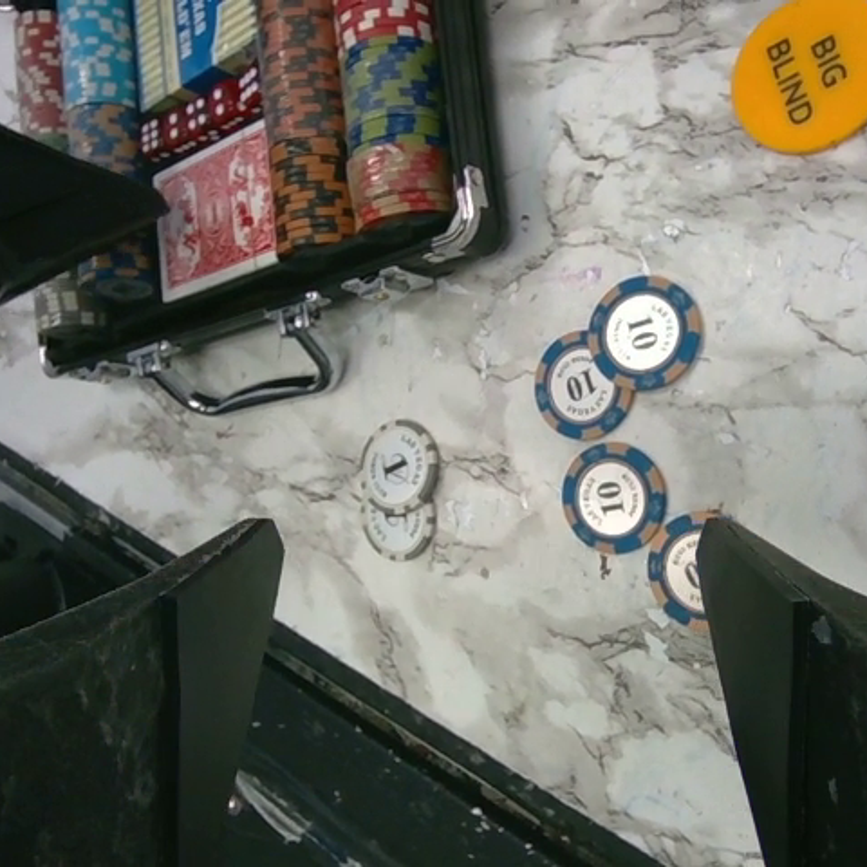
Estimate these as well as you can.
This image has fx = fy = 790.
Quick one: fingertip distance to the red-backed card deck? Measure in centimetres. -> 27.6
